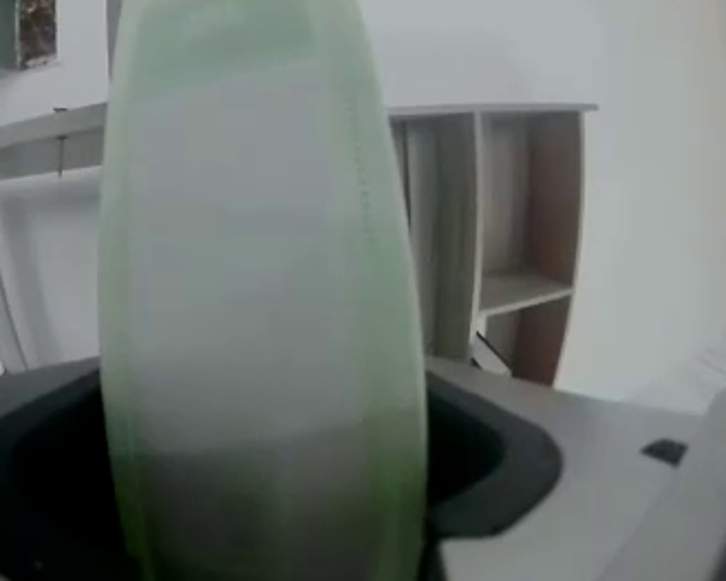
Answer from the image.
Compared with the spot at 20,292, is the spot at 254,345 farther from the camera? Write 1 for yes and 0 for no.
0
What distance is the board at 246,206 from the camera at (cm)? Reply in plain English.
Depth: 6.6 cm.
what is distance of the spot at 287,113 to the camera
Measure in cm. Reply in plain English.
6.5 cm.
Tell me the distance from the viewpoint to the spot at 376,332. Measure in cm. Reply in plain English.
Somewhere near 6.9 cm.
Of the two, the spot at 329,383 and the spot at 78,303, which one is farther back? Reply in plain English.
That would be the spot at 78,303.
